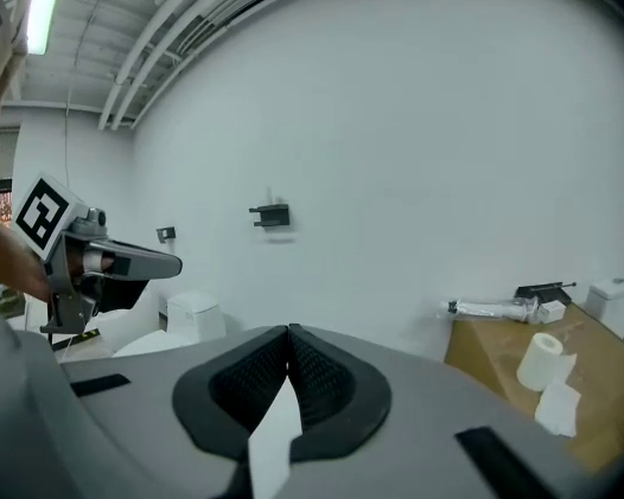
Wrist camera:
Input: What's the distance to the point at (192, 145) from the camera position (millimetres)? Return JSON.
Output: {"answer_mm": 1026}
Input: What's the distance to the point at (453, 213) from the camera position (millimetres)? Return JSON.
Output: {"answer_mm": 596}
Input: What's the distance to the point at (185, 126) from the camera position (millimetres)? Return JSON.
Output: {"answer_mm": 1027}
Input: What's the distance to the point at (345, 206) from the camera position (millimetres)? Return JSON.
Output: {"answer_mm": 744}
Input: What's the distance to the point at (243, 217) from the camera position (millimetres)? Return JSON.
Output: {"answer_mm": 958}
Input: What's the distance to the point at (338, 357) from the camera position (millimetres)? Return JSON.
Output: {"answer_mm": 75}
